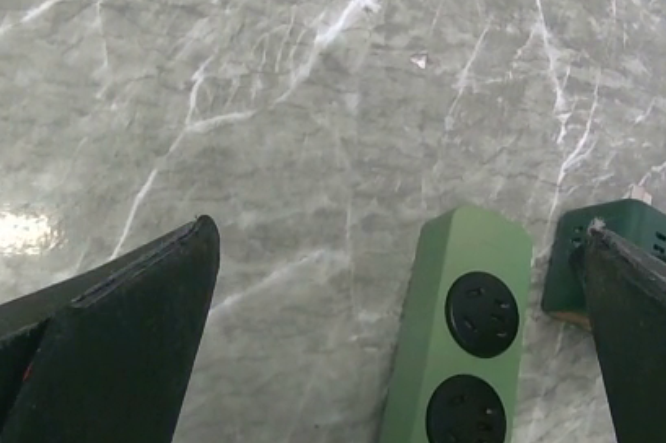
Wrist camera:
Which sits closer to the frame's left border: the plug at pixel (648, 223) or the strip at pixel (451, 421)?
the strip
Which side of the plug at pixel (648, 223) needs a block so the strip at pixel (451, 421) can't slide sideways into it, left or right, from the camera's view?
left
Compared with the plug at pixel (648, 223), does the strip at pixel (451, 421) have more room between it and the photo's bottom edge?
no
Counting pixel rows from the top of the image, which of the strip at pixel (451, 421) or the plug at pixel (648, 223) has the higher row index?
the strip
